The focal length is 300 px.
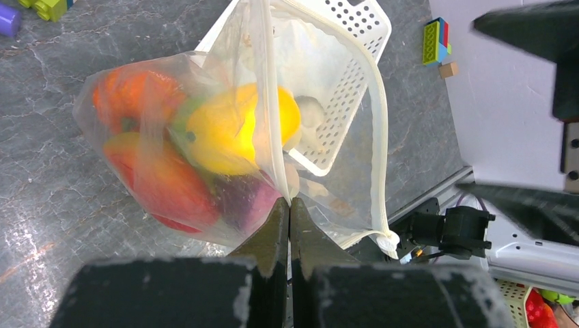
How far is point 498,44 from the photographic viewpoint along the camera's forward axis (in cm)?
65.3

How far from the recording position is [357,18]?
48.6 centimetres

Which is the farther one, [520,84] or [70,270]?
[520,84]

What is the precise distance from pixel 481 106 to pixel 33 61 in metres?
0.832

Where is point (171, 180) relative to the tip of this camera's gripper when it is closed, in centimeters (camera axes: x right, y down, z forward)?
(-10.1, -0.6, 9.6)

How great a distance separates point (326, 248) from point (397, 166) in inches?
21.73

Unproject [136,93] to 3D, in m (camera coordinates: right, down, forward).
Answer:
(-0.140, -0.064, 0.261)

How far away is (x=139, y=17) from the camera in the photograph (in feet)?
1.100

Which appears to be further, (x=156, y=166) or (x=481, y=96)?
(x=481, y=96)

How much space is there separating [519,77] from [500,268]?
477 mm

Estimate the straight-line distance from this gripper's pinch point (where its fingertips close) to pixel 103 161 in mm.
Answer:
249

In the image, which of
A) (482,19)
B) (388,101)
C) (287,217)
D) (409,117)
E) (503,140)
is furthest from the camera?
(503,140)

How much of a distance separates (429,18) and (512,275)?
2.215 feet

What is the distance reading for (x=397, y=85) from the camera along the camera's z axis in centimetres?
61.3

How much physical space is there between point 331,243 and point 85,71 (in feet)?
1.102

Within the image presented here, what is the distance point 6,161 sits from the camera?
0.872 feet

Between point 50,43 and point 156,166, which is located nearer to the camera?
point 156,166

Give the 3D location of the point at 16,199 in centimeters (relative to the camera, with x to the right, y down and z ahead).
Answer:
(-25.5, 3.2, 26.8)

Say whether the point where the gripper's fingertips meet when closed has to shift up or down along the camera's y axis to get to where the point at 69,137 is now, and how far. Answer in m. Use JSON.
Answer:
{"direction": "up", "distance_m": 0.046}

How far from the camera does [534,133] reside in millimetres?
652

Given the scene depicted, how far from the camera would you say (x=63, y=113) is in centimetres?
29.1

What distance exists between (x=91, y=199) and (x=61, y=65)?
0.448ft

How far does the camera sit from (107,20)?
1.039 feet

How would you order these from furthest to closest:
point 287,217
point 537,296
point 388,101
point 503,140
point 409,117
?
1. point 537,296
2. point 503,140
3. point 409,117
4. point 388,101
5. point 287,217

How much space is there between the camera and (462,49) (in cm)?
70.8

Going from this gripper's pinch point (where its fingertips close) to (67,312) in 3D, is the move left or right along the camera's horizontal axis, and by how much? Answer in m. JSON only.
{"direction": "left", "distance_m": 0.021}

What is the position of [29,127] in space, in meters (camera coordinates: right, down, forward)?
(-0.250, -0.035, 0.275)
